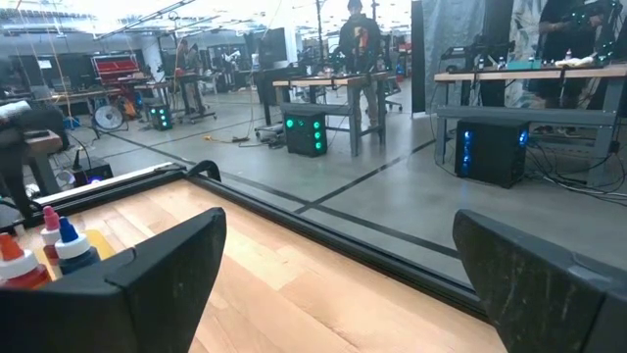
shift to point the jaws at the white cap at pixel <72, 249>: 25.5 centimetres to the left, 12.6 centimetres down
the white cap at pixel <72, 249> offset from fingertips along pointing direction: 17.6 centimetres
